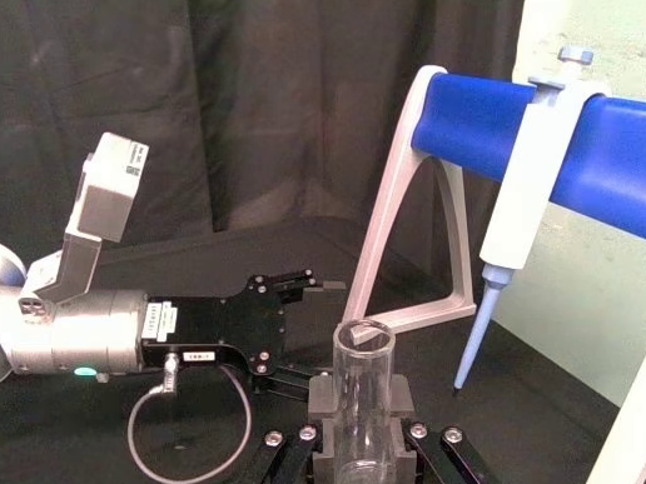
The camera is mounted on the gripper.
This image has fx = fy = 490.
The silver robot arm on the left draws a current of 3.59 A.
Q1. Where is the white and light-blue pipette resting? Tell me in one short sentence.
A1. The pipette is hanging on the blue bar.

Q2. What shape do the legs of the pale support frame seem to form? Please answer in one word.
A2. Triangle

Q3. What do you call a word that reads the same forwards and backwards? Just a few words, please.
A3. A palindrome

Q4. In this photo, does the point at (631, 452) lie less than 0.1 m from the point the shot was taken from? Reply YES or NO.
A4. NO

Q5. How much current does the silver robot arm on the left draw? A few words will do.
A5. 3.59 A

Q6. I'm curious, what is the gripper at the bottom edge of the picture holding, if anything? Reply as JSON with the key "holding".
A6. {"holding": "clear glass tube"}

